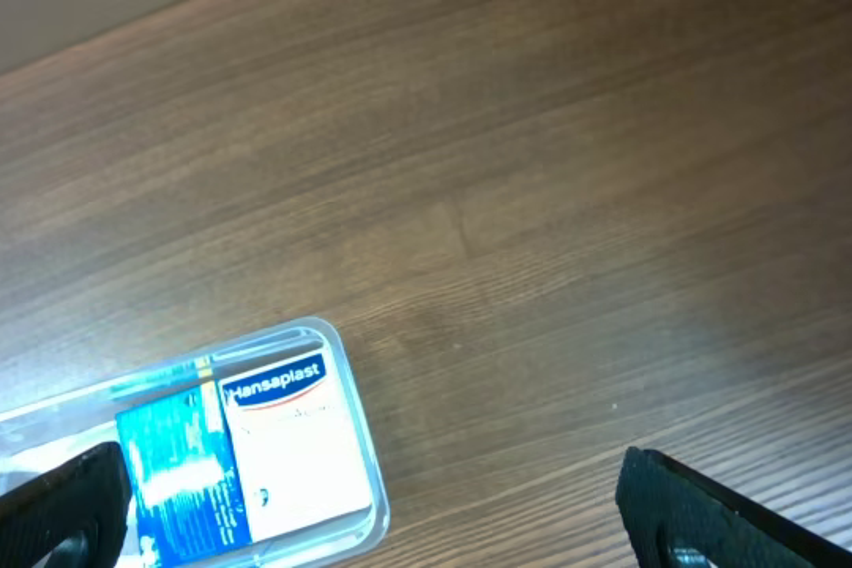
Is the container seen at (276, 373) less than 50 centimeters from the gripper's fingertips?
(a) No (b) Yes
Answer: (b) Yes
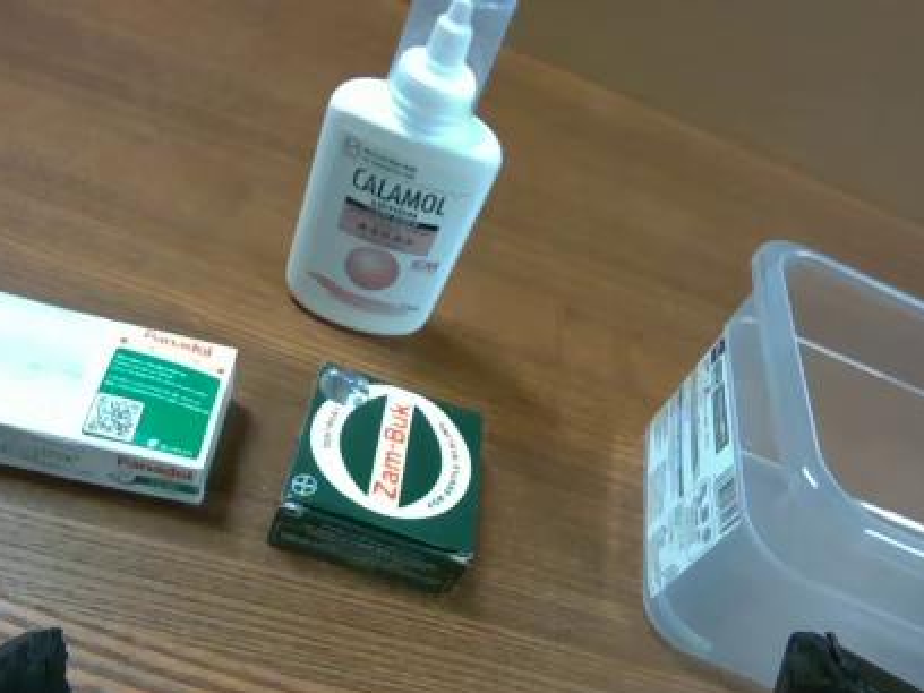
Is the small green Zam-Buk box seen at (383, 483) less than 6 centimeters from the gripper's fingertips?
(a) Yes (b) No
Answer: (b) No
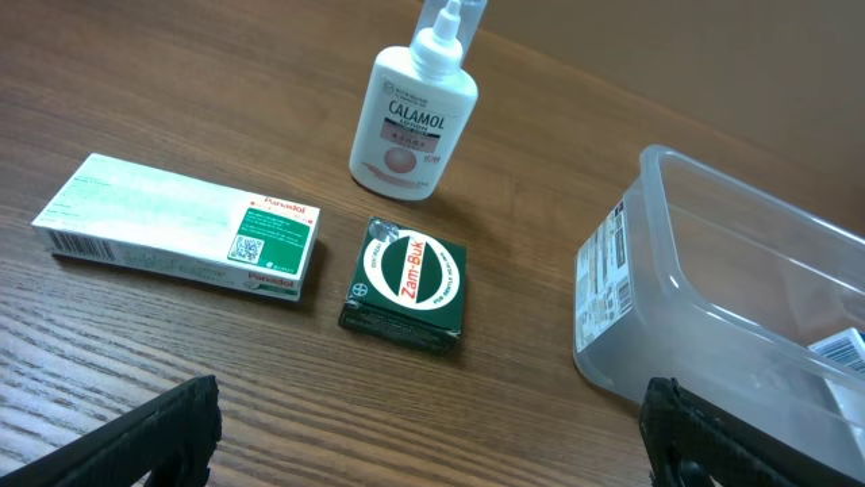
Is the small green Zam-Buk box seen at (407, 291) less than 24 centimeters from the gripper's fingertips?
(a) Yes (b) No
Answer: (a) Yes
